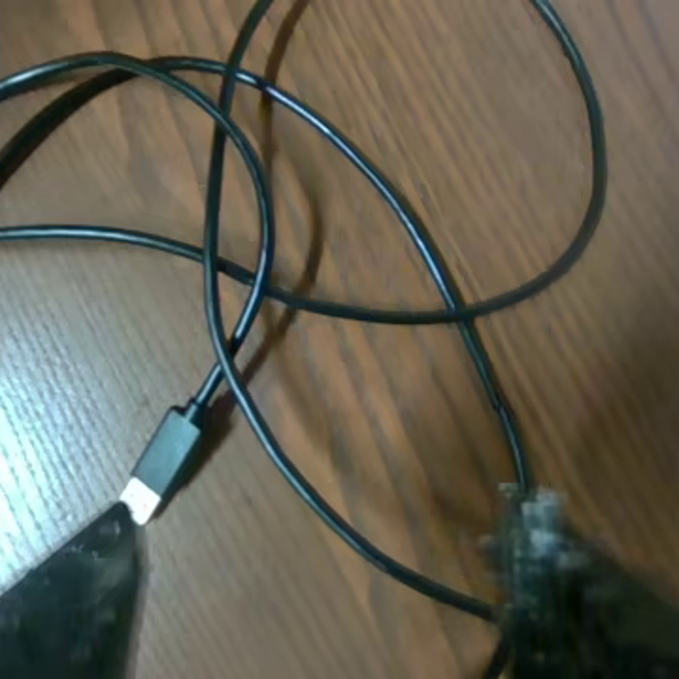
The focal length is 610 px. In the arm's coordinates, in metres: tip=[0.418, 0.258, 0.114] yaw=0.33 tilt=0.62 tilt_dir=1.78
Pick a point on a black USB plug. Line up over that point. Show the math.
Black USB plug: pixel (168, 453)
Where the gripper would land: (274, 502)
Offset right in the picture ≈ -0.036 m
Offset up in the picture ≈ 0.016 m
Picture right, in the arm's axes = (cos(yaw), sin(yaw)) = (cos(0.33), sin(0.33)) = (0.946, 0.324)
Picture up, in the arm's axes = (-sin(yaw), cos(yaw)) = (-0.324, 0.946)
Move = offset right · picture right + offset up · picture up = -0.036 · (0.946, 0.324) + 0.016 · (-0.324, 0.946) = (-0.039, 0.003) m
New position = tip + move = (0.418, 0.258) + (-0.039, 0.003) = (0.379, 0.261) m
Length of the move = √((-0.039)² + 0.003²) = 0.039 m
Lined up before moving (within 0.02 m)? 0.039 ≥ 0.02, so no
